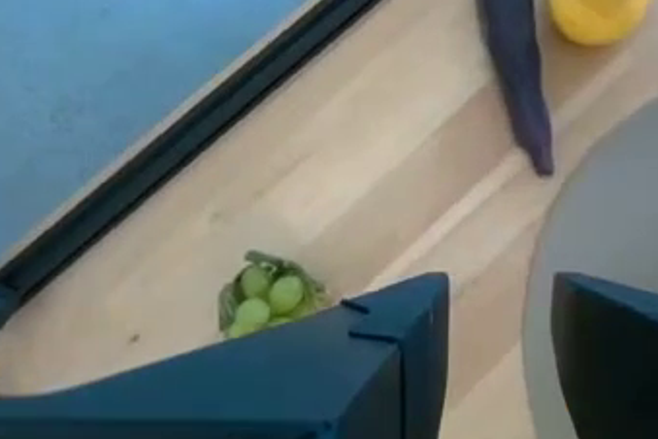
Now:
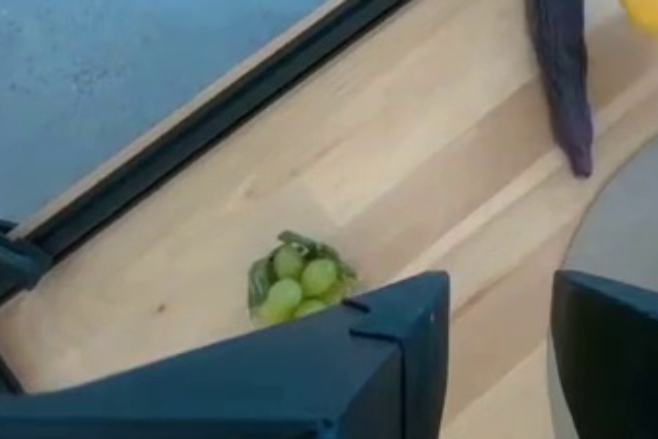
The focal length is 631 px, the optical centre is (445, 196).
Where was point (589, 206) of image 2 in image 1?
[553, 203]
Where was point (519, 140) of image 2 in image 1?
[480, 144]
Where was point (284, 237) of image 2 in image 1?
[251, 258]
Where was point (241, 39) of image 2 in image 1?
[215, 67]
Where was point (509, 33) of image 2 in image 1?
[463, 40]
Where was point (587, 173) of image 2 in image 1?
[549, 172]
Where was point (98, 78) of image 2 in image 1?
[74, 116]
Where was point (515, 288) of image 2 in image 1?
[488, 289]
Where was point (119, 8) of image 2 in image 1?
[91, 45]
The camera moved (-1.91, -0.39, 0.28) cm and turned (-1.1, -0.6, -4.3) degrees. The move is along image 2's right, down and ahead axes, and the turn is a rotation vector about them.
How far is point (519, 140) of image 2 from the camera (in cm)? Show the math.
Match in image 1: (480, 144)
Lens distortion: small
Without the rotation = (480, 144) rotated by (1.1, 0.6, 4.3) degrees = (491, 135)
Parallax in x = 491 - 519 = -28 px
Pixels from centre = 491 - 445 = 46 px
Depth = (focal length * move right - pixels from centre * move ahead) / parallax = (631 * (-1.91) - 46 * 0.28) / (-28) = (-1205.21 - 12.88) / (-28) = -1218.09 / (-28) = 43.5 cm
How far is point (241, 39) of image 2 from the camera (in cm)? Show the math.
Match in image 1: (215, 67)
Lens distortion: small
Without the rotation = (215, 67) rotated by (1.1, 0.6, 4.3) degrees = (232, 38)
Parallax in x = 232 - 241 = -9 px, too small to triangulate
Estimated depth: about 133.4 cm
